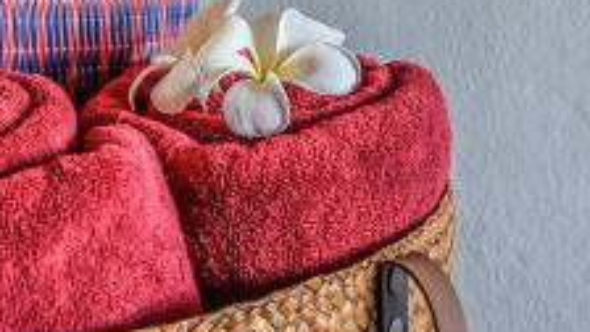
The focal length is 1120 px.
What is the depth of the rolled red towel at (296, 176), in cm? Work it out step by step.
Opposite edges: (81, 118), (445, 97)
Actual size ≈ 16.3 cm
Size in the image = √((445 - 81)² + (118 - 97)²) = 365 px
Depth = focal length · actual size / size in the image = 1120 · 16.3 / 365 = 50.0 cm
